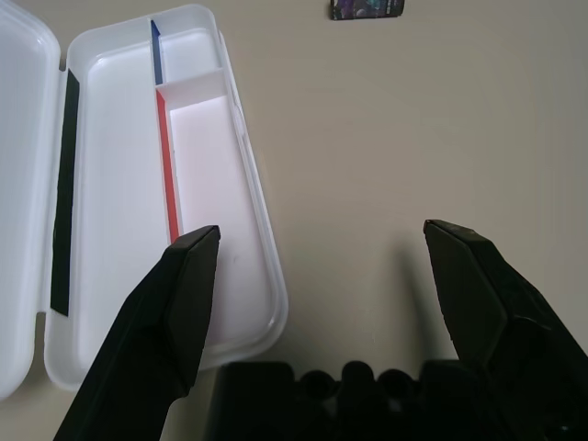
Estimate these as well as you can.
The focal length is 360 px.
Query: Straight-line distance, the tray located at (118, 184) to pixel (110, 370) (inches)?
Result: 4.7 inches
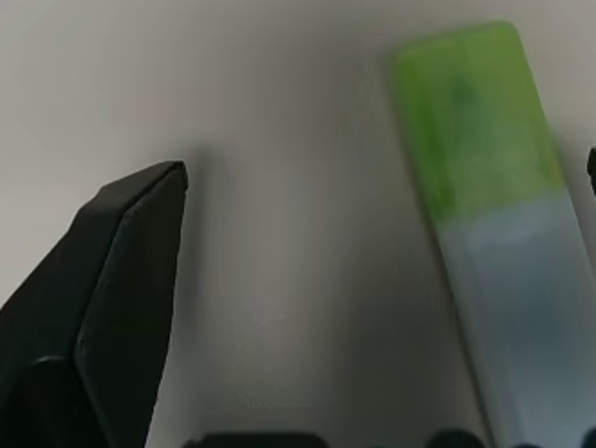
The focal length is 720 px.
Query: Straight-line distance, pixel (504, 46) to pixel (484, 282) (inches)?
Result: 1.9 inches
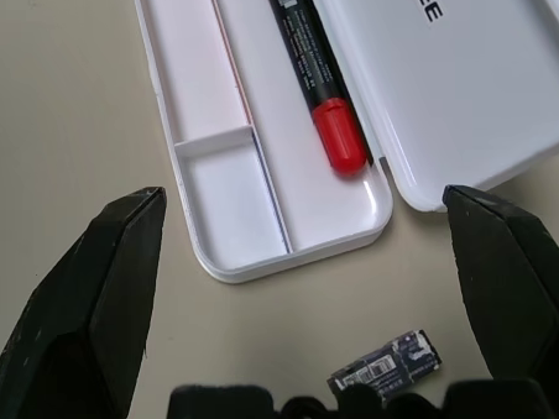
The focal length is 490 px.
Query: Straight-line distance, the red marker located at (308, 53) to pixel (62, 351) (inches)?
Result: 7.2 inches
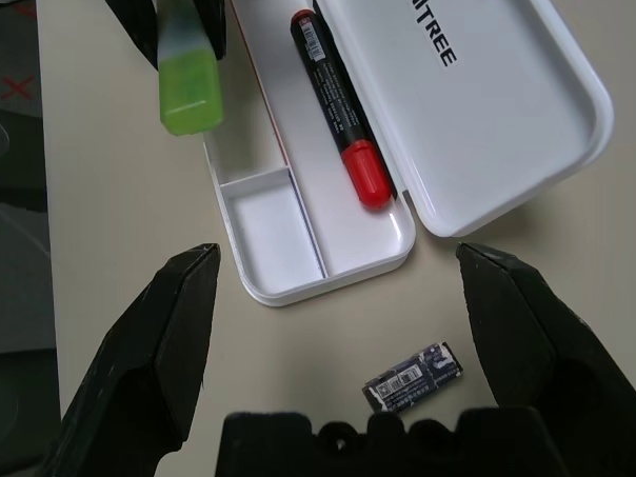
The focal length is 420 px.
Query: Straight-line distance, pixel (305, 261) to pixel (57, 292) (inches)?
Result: 4.8 inches
